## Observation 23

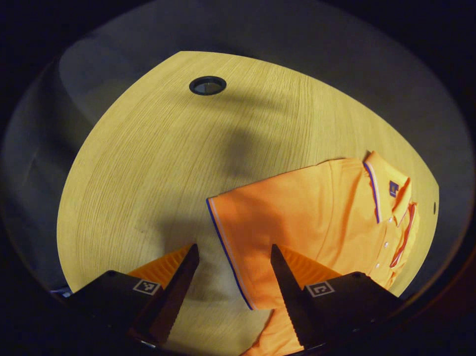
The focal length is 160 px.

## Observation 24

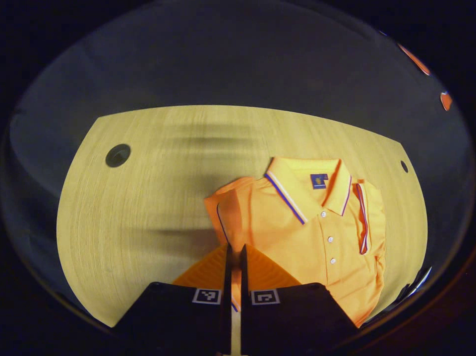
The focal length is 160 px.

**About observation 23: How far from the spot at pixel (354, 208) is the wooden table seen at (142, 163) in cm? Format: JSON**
{"value_cm": 27.0}

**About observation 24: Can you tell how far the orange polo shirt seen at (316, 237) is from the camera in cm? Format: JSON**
{"value_cm": 20.2}

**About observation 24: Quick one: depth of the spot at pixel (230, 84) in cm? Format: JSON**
{"value_cm": 26.5}

